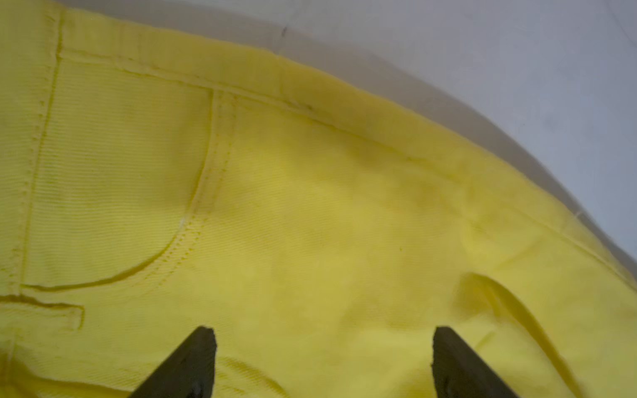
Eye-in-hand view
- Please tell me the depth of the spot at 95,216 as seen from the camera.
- The depth is 11.9 cm.
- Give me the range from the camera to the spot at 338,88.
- Looks like 12.4 cm.
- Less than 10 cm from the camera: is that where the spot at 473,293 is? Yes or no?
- No.
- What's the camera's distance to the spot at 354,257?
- The camera is 14.4 cm from the spot at 354,257.
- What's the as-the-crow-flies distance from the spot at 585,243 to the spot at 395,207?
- About 10.2 cm apart.
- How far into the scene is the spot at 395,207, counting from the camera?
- It's 13.9 cm away.
